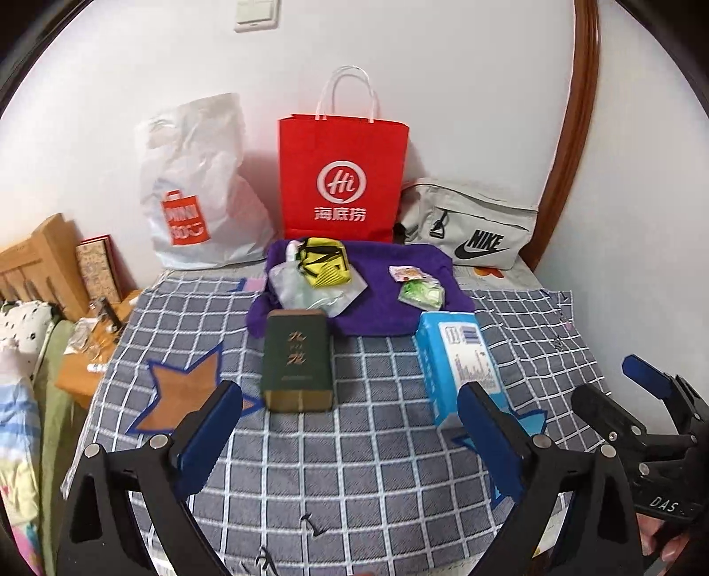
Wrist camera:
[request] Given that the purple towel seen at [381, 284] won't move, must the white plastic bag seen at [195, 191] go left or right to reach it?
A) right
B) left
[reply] A
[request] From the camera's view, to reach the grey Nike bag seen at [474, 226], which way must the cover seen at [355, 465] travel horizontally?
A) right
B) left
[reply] A
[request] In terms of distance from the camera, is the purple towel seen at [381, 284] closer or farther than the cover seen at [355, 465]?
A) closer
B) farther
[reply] B
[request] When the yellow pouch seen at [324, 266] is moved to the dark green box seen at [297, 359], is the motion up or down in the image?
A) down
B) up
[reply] A
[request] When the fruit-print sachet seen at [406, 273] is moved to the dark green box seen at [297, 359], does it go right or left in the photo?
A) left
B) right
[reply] A
